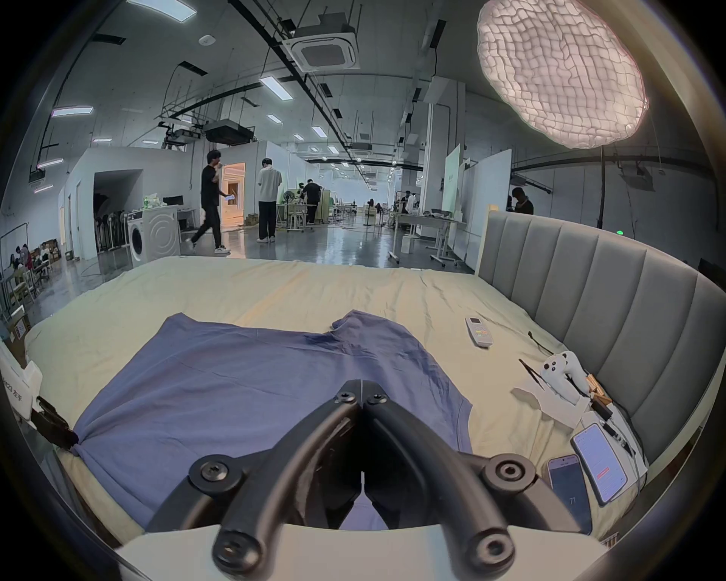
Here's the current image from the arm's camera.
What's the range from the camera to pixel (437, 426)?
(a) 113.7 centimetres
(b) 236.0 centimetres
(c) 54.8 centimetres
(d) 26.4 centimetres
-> (d)
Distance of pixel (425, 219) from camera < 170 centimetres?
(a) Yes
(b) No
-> (b)
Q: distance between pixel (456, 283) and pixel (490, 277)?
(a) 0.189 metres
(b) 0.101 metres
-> (a)
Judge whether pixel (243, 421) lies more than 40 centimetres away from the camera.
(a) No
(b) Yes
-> (a)
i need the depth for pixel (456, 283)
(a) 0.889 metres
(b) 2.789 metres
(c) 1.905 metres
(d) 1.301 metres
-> (a)
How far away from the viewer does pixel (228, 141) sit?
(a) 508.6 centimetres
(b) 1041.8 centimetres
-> (a)
